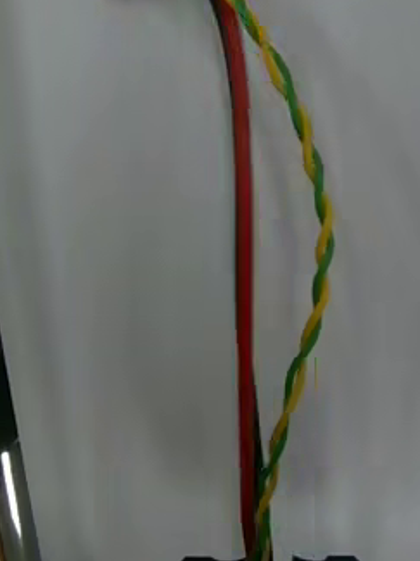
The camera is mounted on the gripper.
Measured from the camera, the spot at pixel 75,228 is 11.0 cm away.
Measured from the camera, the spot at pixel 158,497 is 12.3 cm away.
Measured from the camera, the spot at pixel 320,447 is 11.4 cm away.
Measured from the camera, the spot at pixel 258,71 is 9.7 cm away.
